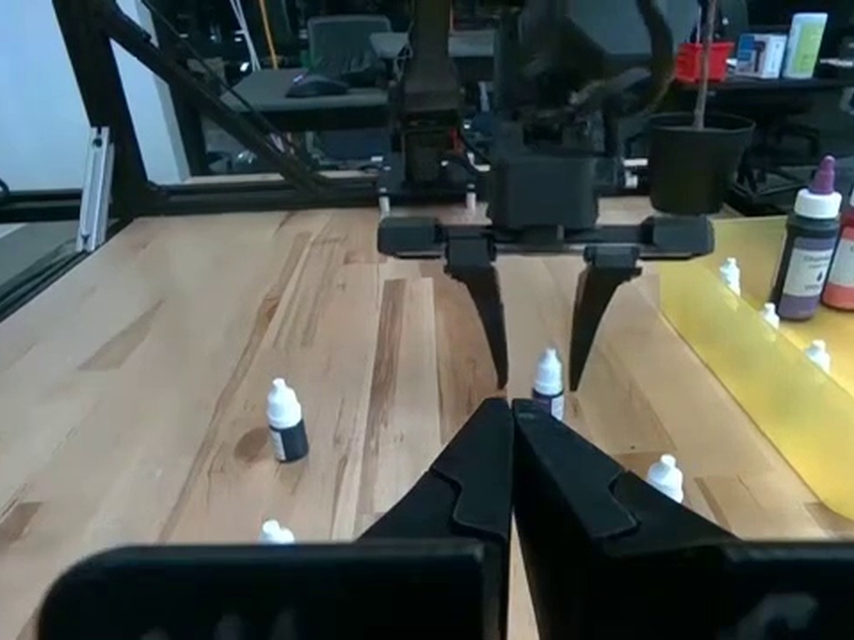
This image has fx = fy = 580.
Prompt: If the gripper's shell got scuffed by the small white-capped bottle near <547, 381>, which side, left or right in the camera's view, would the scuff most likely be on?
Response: Right

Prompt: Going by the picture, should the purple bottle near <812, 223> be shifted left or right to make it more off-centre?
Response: Right

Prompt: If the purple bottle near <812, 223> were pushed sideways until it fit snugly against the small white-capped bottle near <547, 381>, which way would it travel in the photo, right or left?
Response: Left

